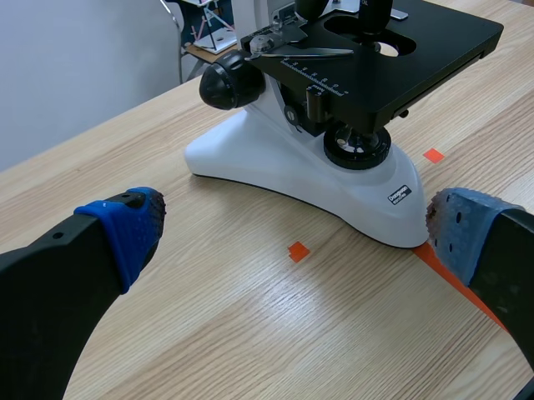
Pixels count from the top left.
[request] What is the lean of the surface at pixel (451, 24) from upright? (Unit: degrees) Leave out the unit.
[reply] 87
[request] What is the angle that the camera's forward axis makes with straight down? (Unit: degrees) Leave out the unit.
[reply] 39
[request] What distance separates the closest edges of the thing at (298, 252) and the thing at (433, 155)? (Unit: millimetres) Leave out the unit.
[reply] 196
